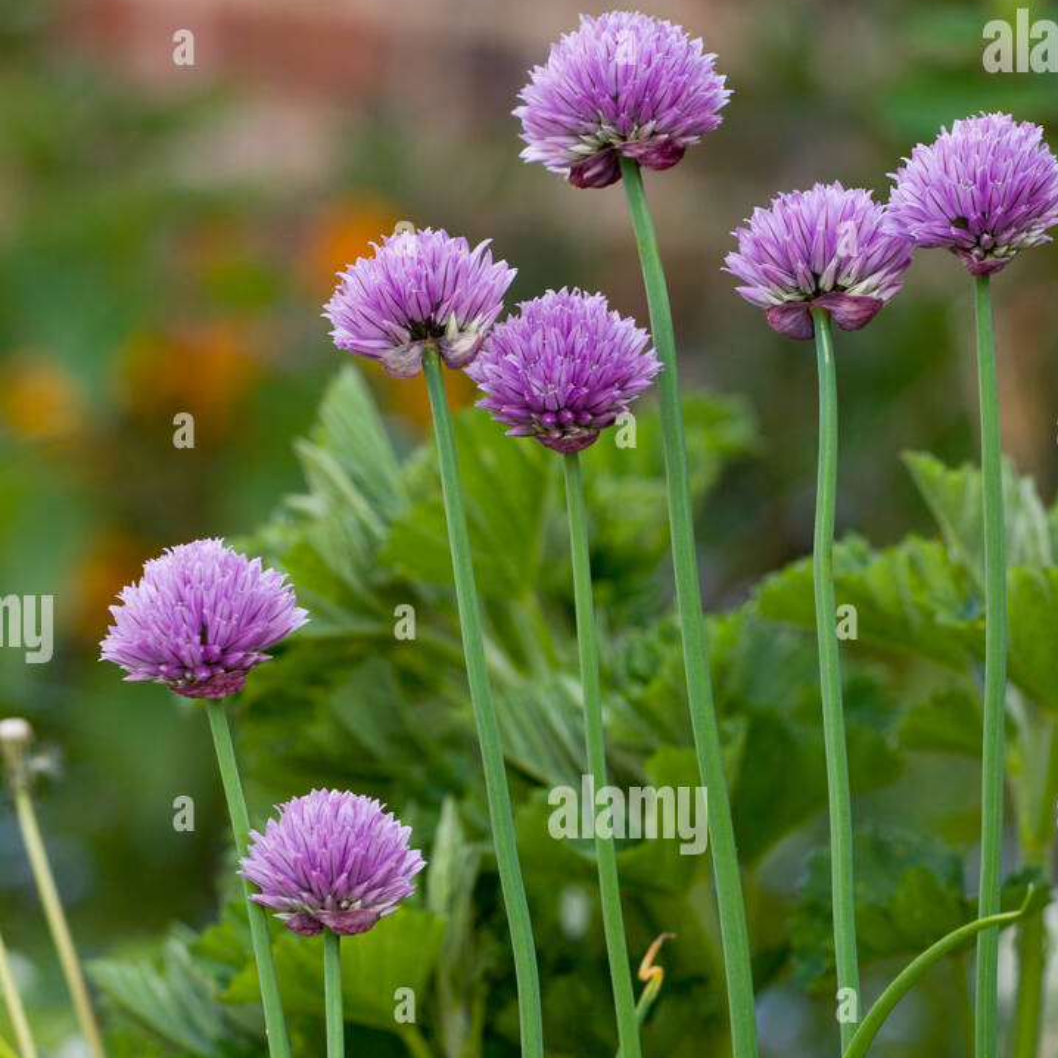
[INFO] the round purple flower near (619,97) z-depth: 49.7 centimetres.
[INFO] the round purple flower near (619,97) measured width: 3.3 centimetres.
